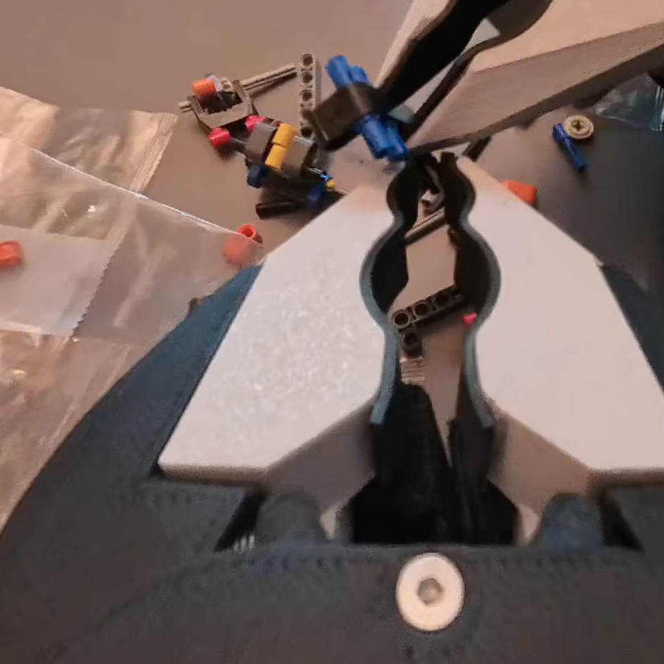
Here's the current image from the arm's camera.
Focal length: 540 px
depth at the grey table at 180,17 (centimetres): 27.6
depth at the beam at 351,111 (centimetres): 10.8
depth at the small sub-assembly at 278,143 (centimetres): 19.9
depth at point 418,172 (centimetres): 12.5
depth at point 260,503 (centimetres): 7.0
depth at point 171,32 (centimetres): 27.3
